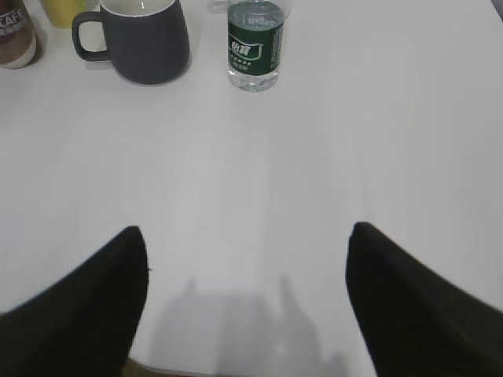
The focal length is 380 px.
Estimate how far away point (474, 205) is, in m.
0.338
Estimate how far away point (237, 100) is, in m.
0.410
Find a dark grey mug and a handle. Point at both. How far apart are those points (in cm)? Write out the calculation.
Dark grey mug: pixel (147, 50), depth ≈ 38.5 cm
Handle: pixel (82, 17), depth ≈ 37.9 cm
Offset across the image ≈ 6.8 cm
Depth offset = 38.5 − 37.9 = 0.6 cm
Distance = √(offset across the image² + depth offset²) = √(6.8² + 0.6²) = 6.8 cm
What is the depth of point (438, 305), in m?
0.076
